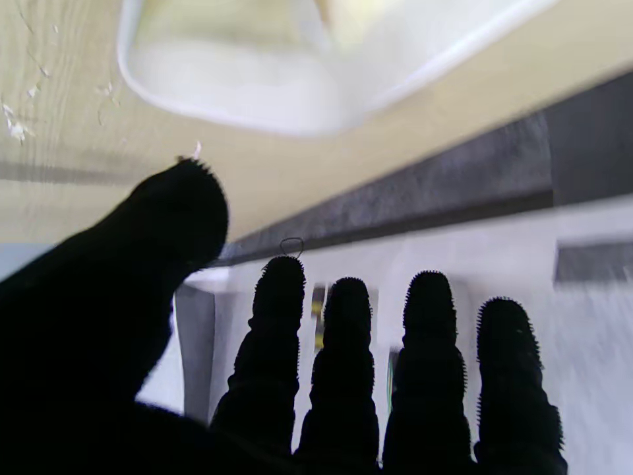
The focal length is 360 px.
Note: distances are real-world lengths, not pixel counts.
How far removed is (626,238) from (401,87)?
8.32 inches

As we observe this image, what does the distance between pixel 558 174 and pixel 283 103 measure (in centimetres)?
24.0

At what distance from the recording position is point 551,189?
304mm

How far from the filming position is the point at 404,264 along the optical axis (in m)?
0.44

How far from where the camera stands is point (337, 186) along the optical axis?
20.08 inches

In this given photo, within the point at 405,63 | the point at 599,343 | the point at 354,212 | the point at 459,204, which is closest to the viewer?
the point at 405,63

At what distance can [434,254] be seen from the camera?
399 mm

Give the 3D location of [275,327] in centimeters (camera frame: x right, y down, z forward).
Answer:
(-1.3, 2.9, 11.6)

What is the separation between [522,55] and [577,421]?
0.890 feet

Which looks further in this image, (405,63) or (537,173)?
(537,173)

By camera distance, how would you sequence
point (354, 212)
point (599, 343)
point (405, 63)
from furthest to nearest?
1. point (354, 212)
2. point (599, 343)
3. point (405, 63)

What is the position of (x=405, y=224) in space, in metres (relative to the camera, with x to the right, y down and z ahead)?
(0.106, -0.015, 0.434)

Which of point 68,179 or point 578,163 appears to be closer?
point 578,163

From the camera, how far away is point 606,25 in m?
0.23

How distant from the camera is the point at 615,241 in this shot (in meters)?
0.27

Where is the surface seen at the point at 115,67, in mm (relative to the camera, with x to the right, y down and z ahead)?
(-123, -104, 217)

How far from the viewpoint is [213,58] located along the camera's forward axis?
0.19m

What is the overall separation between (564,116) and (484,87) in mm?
76

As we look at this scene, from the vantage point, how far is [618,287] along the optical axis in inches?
10.42

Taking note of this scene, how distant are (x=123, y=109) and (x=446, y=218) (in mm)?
316

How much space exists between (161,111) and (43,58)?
8.0 centimetres

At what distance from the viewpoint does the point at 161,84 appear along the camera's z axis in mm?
169

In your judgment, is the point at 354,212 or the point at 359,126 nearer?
the point at 359,126
